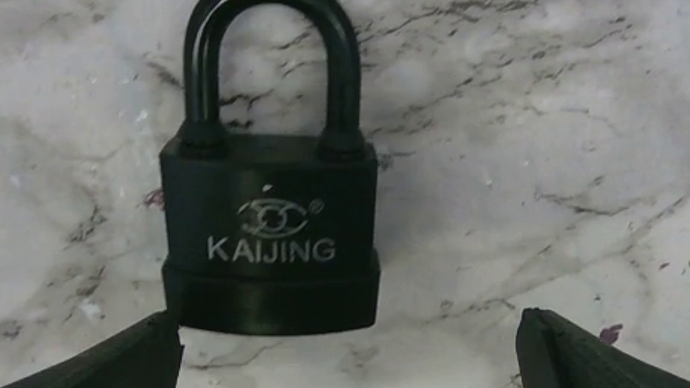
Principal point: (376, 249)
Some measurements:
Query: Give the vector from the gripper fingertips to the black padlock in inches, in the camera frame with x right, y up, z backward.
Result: (-0.8, 1.1, 0.4)
